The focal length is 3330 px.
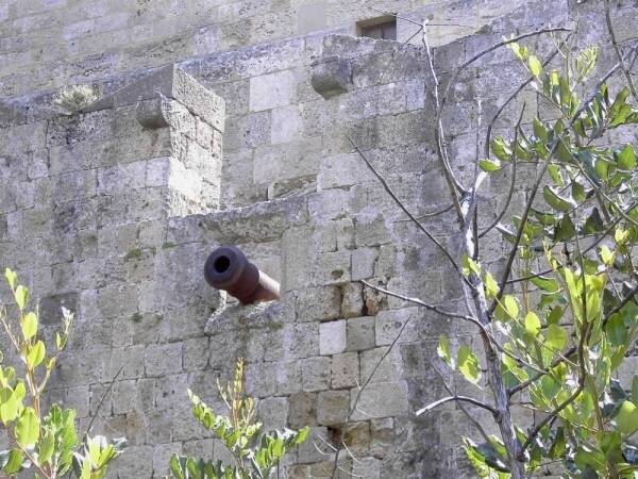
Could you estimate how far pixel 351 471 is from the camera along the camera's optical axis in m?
14.9

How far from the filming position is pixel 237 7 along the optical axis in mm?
24391

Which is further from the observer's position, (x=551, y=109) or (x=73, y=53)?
(x=73, y=53)

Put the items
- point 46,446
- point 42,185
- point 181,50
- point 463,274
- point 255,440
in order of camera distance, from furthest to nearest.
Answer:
point 181,50 > point 42,185 > point 255,440 > point 463,274 > point 46,446

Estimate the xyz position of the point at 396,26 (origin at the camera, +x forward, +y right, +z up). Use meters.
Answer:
(23.06, 0.53, 1.48)

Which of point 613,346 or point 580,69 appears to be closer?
point 613,346

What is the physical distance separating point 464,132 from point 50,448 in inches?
279

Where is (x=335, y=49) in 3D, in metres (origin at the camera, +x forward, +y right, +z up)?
(18.28, 0.09, 1.04)

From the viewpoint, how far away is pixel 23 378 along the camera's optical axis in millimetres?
17125

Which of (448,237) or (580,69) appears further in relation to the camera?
(448,237)

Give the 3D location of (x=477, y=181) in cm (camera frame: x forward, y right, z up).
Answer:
(1306, 62, 23)

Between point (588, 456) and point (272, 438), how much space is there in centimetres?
242

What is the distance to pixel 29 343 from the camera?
370 inches

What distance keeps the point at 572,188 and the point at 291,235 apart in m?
3.97

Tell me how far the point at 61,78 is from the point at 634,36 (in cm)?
1090

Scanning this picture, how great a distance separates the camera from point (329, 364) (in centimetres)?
1543

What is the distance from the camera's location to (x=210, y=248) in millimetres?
16641

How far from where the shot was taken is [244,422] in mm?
12289

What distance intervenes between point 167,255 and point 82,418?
0.98m

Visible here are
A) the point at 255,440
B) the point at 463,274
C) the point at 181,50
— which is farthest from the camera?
the point at 181,50

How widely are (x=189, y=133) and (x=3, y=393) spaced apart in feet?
28.4

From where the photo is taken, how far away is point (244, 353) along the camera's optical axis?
52.2 feet

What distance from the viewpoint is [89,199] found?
17.5 meters
